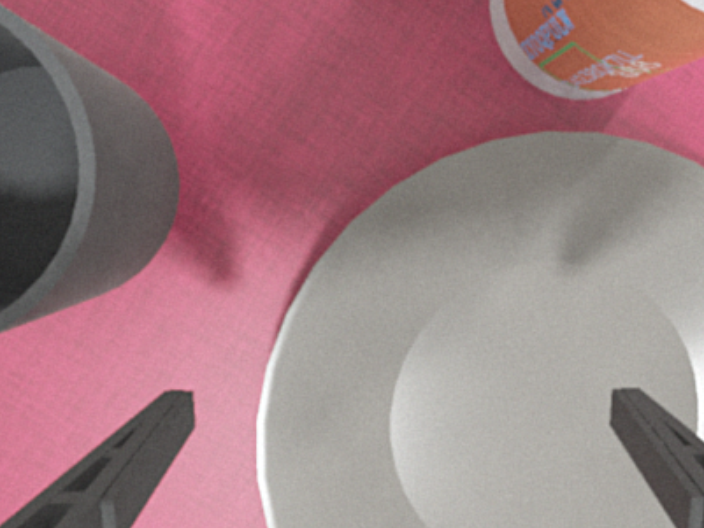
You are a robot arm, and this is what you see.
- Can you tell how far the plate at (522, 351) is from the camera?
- about 21.4 cm
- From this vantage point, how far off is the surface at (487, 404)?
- about 21.5 cm
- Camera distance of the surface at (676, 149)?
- about 21.5 cm
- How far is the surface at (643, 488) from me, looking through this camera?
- about 22.0 cm
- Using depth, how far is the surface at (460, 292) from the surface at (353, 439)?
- about 5.7 cm
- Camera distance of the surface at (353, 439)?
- about 20.9 cm
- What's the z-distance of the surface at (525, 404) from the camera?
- about 21.6 cm
